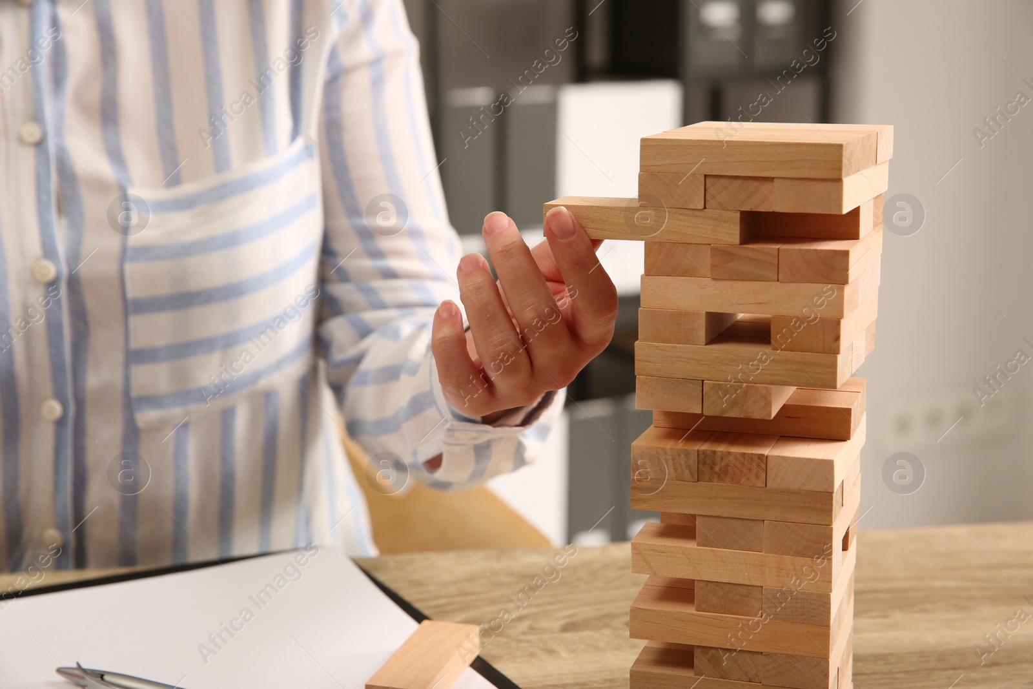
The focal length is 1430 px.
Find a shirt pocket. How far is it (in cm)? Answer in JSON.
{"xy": [222, 286], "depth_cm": 63.3}
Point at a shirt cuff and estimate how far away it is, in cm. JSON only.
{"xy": [488, 440], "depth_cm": 58.3}
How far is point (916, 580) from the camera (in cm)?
54.8
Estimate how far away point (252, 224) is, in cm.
63.4
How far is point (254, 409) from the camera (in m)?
0.664
